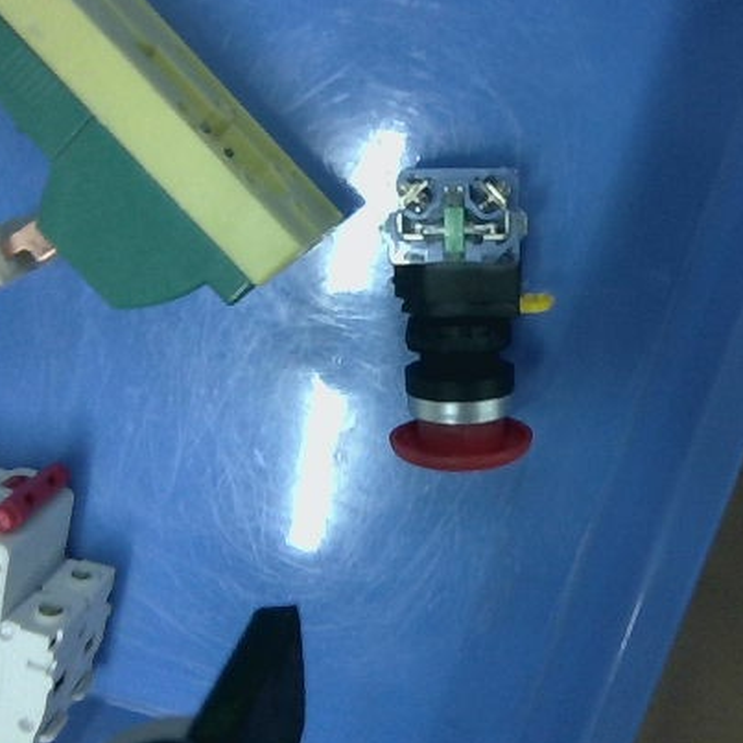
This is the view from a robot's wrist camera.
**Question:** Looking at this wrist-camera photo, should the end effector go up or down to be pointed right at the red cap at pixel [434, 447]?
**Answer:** Up

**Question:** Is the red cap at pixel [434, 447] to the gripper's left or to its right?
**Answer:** Left

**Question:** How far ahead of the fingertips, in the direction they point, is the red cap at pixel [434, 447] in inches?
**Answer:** 2.5 inches

